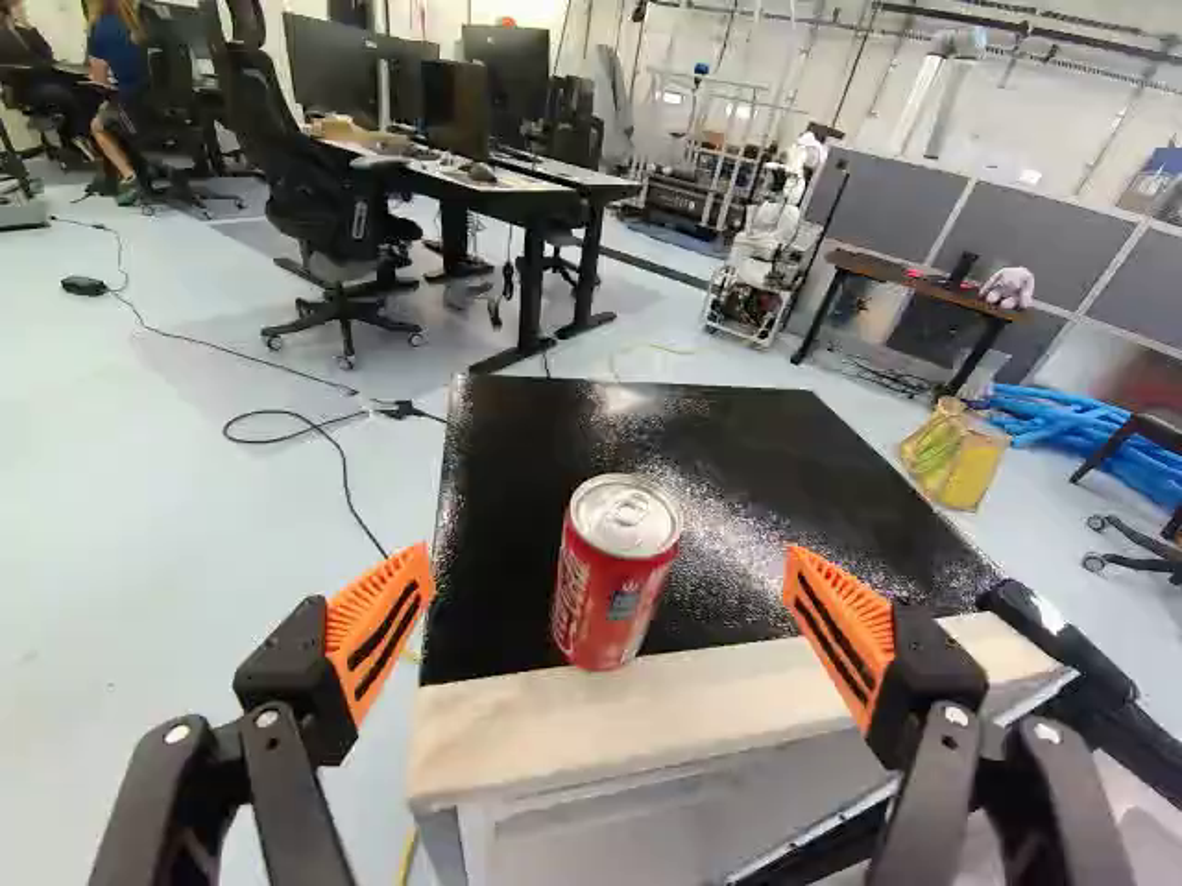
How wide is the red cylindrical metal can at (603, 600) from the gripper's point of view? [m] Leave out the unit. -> 0.05
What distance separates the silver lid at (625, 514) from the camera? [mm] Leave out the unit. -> 213
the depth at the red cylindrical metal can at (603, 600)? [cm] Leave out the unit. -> 21
